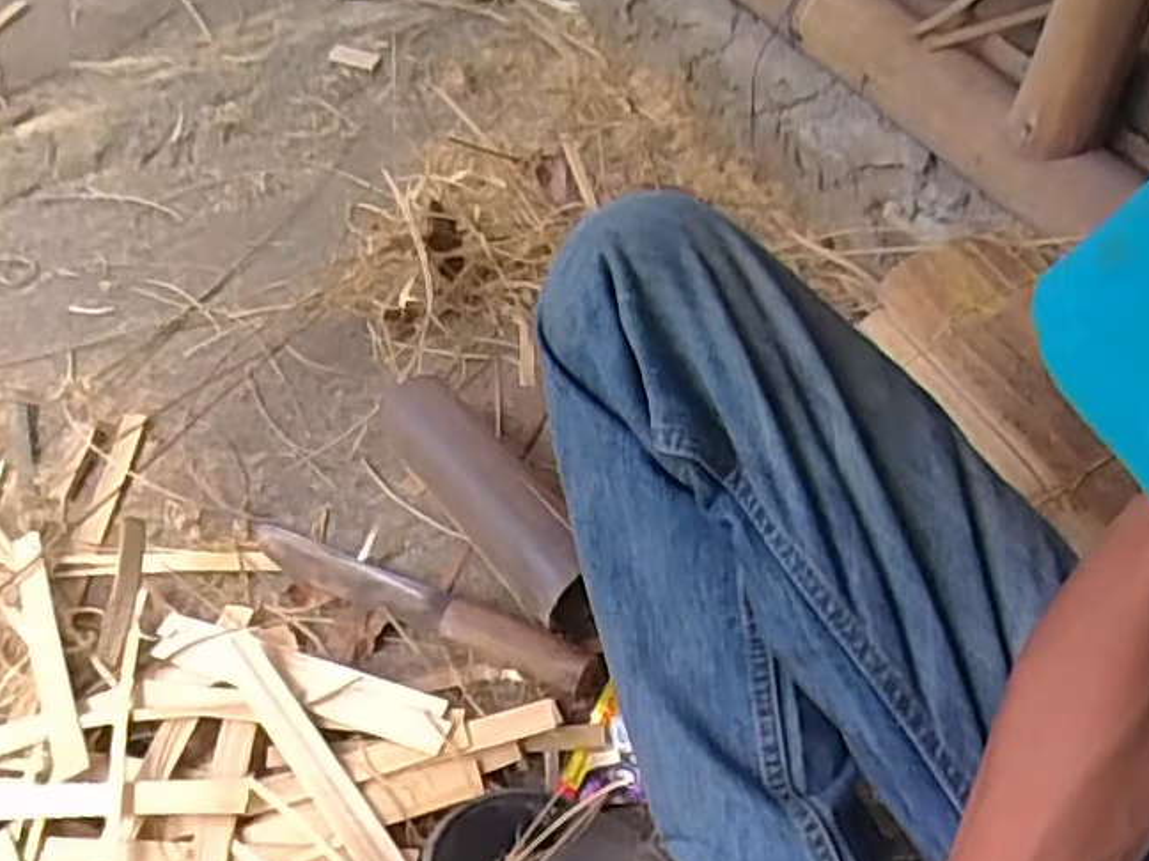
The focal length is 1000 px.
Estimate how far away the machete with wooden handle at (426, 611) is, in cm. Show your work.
Endpoints: (252, 532), (600, 685)
Physical size ≈ 28.6 cm
Apparent size = √((600 - 252)² + (685 - 532)²) = 380 px
Depth = focal length × physical size / apparent size = 1000 × 28.6 / 380 = 75.3 cm
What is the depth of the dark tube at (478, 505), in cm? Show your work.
Endpoints: (393, 386), (595, 638)
Physical size ≈ 25.5 cm
Apparent size = √((595 - 393)² + (638 - 386)²) = 323 px
Depth = focal length × physical size / apparent size = 1000 × 25.5 / 323 = 78.9 cm
